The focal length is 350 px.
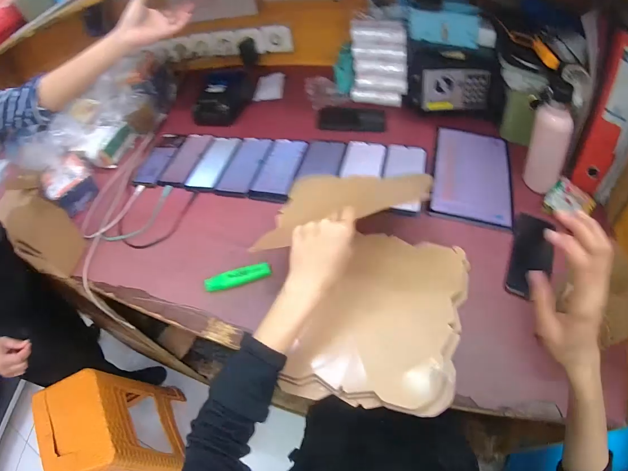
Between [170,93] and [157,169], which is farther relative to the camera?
[170,93]

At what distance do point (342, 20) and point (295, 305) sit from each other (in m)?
0.749

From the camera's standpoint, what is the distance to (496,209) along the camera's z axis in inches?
21.44

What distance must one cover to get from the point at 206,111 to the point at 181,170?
17.2 centimetres

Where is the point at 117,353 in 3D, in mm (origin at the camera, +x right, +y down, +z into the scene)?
(-804, 489, 1206)

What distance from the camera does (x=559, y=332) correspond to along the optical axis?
0.228m

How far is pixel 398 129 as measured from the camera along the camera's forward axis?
0.704m

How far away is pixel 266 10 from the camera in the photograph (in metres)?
0.805

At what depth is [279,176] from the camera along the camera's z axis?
25.51 inches

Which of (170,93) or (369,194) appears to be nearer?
(369,194)

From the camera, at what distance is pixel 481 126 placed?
0.683 meters

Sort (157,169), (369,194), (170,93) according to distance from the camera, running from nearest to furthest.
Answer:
(369,194), (157,169), (170,93)

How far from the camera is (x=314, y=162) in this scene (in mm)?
663

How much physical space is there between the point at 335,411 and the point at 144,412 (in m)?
0.946

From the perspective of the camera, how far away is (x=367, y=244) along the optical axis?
1.634 feet

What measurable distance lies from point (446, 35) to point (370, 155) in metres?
0.316

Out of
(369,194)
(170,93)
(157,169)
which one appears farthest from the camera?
(170,93)

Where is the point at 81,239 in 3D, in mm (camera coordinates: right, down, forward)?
(-501, 7, 632)

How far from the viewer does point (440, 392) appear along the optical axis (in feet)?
1.258

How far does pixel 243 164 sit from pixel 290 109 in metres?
0.210

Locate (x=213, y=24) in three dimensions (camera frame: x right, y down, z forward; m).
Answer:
(-0.279, -0.624, 0.855)

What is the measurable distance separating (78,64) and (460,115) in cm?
76.4
